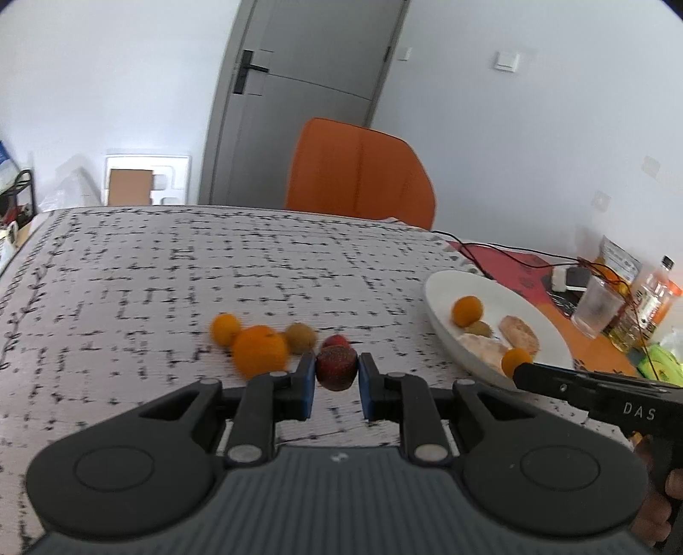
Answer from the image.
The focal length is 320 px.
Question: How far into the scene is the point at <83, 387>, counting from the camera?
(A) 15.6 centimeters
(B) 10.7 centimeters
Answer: (A) 15.6 centimeters

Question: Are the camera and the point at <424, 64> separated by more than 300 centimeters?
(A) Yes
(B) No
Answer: (B) No

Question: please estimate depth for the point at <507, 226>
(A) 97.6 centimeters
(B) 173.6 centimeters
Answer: (A) 97.6 centimeters

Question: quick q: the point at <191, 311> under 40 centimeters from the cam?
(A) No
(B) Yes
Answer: (B) Yes

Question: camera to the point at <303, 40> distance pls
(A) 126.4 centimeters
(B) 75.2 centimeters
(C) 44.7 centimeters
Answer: (A) 126.4 centimeters

